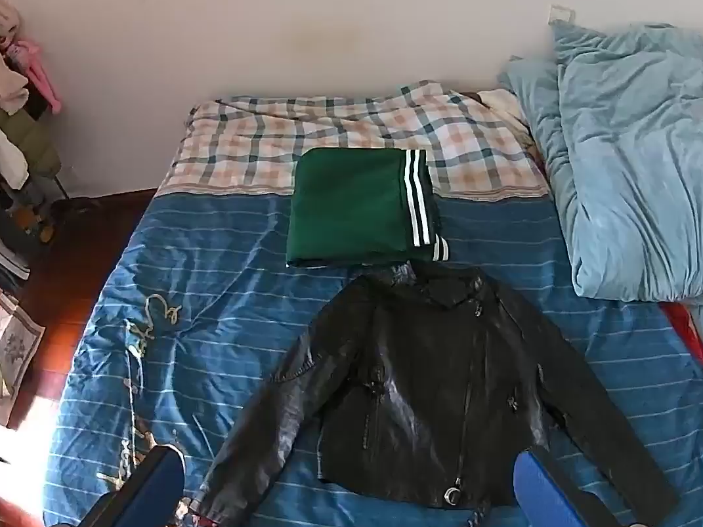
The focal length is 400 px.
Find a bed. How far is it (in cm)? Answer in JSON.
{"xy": [638, 357], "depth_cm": 63.6}
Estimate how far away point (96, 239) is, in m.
1.545
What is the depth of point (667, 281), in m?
0.621
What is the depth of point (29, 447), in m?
1.043
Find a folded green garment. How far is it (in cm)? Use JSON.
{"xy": [360, 207], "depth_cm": 74.1}
